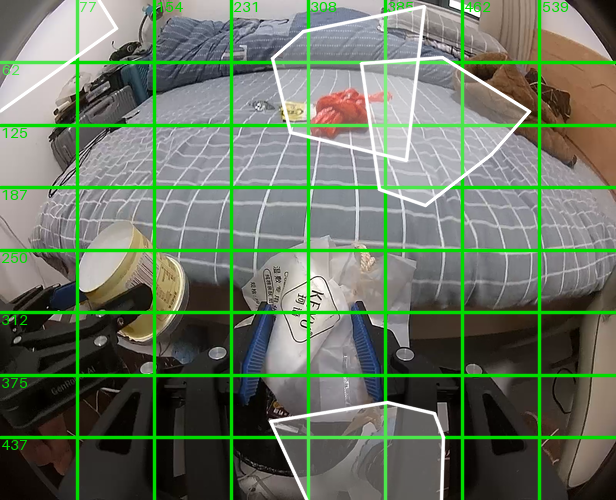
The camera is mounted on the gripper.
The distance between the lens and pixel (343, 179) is 26.3 centimeters.
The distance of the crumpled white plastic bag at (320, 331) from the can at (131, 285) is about 12.0 centimeters.
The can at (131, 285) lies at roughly 11.7 centimeters from the camera.
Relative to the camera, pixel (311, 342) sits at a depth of 9.7 centimeters.
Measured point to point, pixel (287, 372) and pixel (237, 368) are 3.1 centimeters apart.
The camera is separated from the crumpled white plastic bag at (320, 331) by 9.8 centimeters.
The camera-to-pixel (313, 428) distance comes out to 43.1 centimeters.
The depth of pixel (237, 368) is 7.0 centimeters.
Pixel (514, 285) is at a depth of 21.0 centimeters.
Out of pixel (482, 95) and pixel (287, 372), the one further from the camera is pixel (482, 95).
